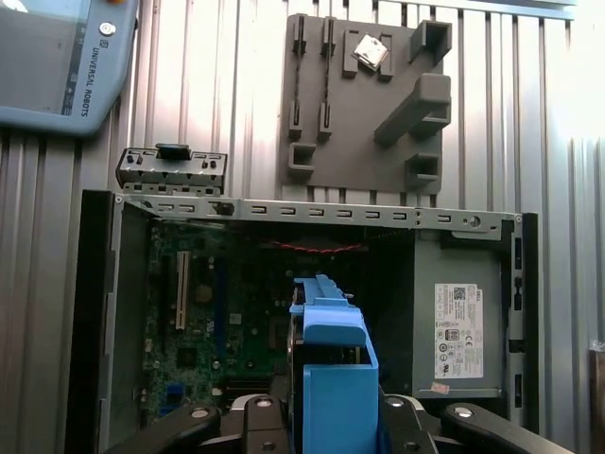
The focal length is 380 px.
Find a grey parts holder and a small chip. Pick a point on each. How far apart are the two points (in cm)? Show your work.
Grey parts holder: pixel (362, 128), depth ≈ 47.1 cm
Small chip: pixel (371, 51), depth ≈ 46.5 cm
Offset in the image plane ≈ 9.5 cm
Depth offset = 47.1 - 46.5 = 0.6 cm
Straight-line distance = sqrt(offset in the image plane^2 + depth offset^2) = sqrt(9.5^2 + 0.6^2) = 9.5 cm
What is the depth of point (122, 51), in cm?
42.0
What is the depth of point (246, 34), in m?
0.470
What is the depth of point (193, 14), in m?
0.465
